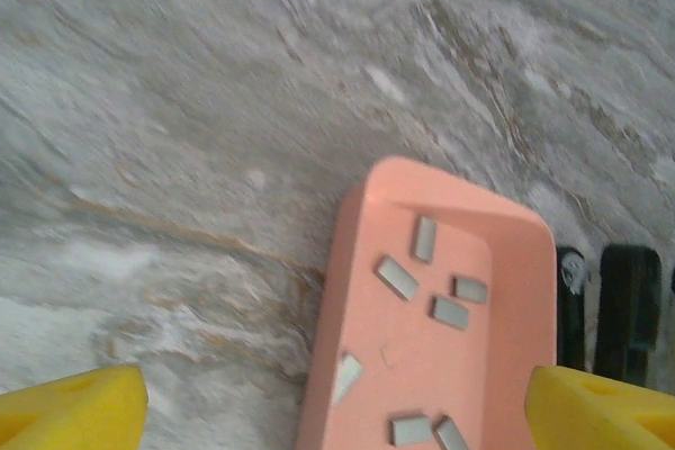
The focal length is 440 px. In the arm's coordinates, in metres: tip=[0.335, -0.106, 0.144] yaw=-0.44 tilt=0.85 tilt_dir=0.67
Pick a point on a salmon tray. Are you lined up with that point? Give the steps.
Salmon tray: pixel (318, 406)
Going straight down, the gripper lands at: (212, 373)
Gap right in the picture ≈ 0.042 m
Gap up in the picture ≈ -0.014 m
Picture right, in the arm's axes = (cos(yaw), sin(yaw)) = (cos(-0.44), sin(-0.44)) = (0.905, -0.426)
Picture up, in the arm's axes = (-sin(yaw), cos(yaw)) = (0.426, 0.905)
Move = gap right · picture right + gap up · picture up = 0.042 · (0.905, -0.426) + (-0.014) · (0.426, 0.905) = (0.032, -0.031) m
New position = tip + move = (0.335, -0.106) + (0.032, -0.031) = (0.367, -0.137) m
Length of the move = √(0.032² + (-0.031)²) = 0.045 m
Lined up (within 0.02 m)? 0.045 ≥ 0.02, so no
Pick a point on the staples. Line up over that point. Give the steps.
Staples: pixel (450, 313)
Going straight down, the gripper lands at: (212, 373)
Gap right in the picture ≈ 0.135 m
Gap up in the picture ≈ 0.032 m
Picture right, in the arm's axes = (cos(yaw), sin(yaw)) = (cos(-0.44), sin(-0.44)) = (0.905, -0.426)
Picture up, in the arm's axes = (-sin(yaw), cos(yaw)) = (0.426, 0.905)
Move = gap right · picture right + gap up · picture up = 0.135 · (0.905, -0.426) + 0.032 · (0.426, 0.905) = (0.136, -0.029) m
New position = tip + move = (0.335, -0.106) + (0.136, -0.029) = (0.471, -0.135) m
Length of the move = √(0.136² + (-0.029)²) = 0.139 m
Lined up before the move (within 0.02 m)? 0.139 ≥ 0.02, so no
